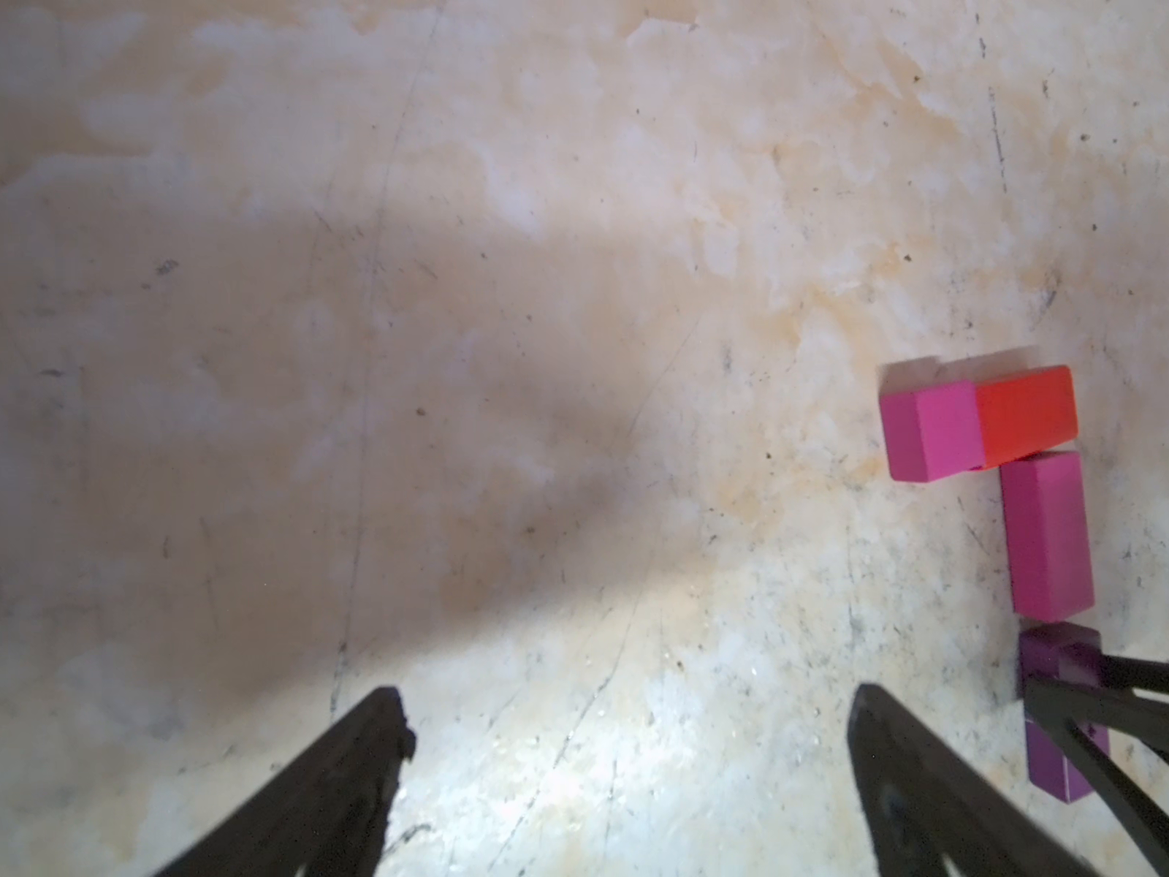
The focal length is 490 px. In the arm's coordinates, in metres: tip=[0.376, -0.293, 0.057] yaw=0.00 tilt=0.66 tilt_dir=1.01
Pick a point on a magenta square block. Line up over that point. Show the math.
Magenta square block: at (932, 433)
Where the gripper would land: (562, 642)
Gap right in the picture ≈ 0.125 m
Gap up in the picture ≈ 0.055 m
Picture right, in the arm's axes = (cos(yaw), sin(yaw)) = (cos(0.00), sin(0.00)) = (1.000, 0.000)
Picture up, in the arm's axes = (-sin(yaw), cos(yaw)) = (0.000, 1.000)
Move = gap right · picture right + gap up · picture up = 0.125 · (1.000, 0.000) + 0.055 · (0.000, 1.000) = (0.125, 0.055) m
Target = tip + move = (0.376, -0.293) + (0.125, 0.055) = (0.501, -0.238) m
Distance to move = √(0.125² + 0.055²) = 0.137 m
Lined up before the move (within 0.02 m)? 0.137 ≥ 0.02, so no
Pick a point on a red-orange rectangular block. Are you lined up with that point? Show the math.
Red-orange rectangular block: at (1027, 414)
Where the gripper would land: (562, 642)
Gap right in the picture ≈ 0.177 m
Gap up in the picture ≈ 0.064 m
Picture right, in the arm's axes = (cos(yaw), sin(yaw)) = (cos(0.00), sin(0.00)) = (1.000, 0.000)
Picture up, in the arm's axes = (-sin(yaw), cos(yaw)) = (0.000, 1.000)
Move = gap right · picture right + gap up · picture up = 0.177 · (1.000, 0.000) + 0.064 · (0.000, 1.000) = (0.177, 0.064) m
Target = tip + move = (0.376, -0.293) + (0.177, 0.064) = (0.553, -0.229) m
Distance to move = √(0.177² + 0.064²) = 0.188 m
Lined up (within 0.02 m)? 0.188 ≥ 0.02, so no
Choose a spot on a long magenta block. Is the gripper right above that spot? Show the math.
Long magenta block: at (1049, 536)
Where the gripper would land: (562, 642)
Gap right in the picture ≈ 0.191 m
Gap up in the picture ≈ 0.019 m
Picture right, in the arm's axes = (cos(yaw), sin(yaw)) = (cos(0.00), sin(0.00)) = (1.000, 0.000)
Picture up, in the arm's axes = (-sin(yaw), cos(yaw)) = (0.000, 1.000)
Move = gap right · picture right + gap up · picture up = 0.191 · (1.000, 0.000) + 0.019 · (0.000, 1.000) = (0.191, 0.019) m
Target = tip + move = (0.376, -0.293) + (0.191, 0.019) = (0.567, -0.274) m
Distance to move = √(0.191² + 0.019²) = 0.192 m
Lined up (within 0.02 m)? 0.192 ≥ 0.02, so no
